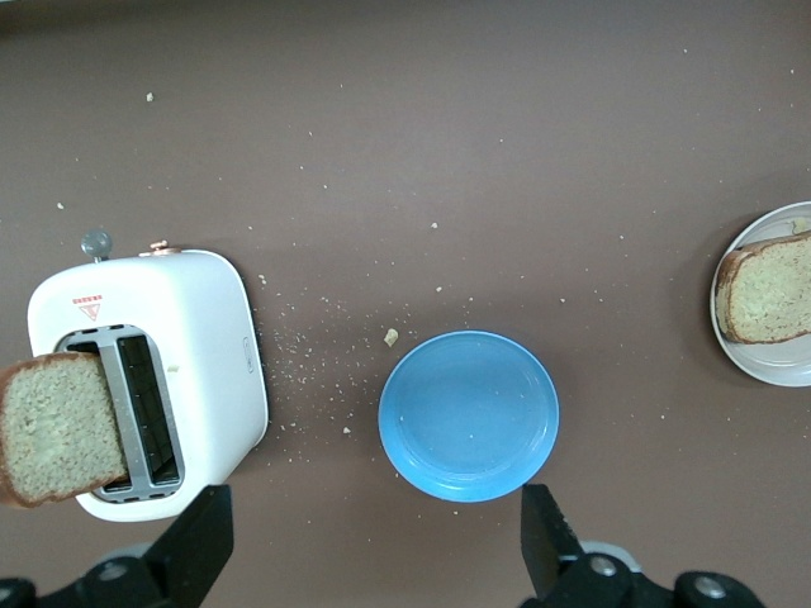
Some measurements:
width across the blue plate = 19.7 centimetres
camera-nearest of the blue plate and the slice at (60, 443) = the slice
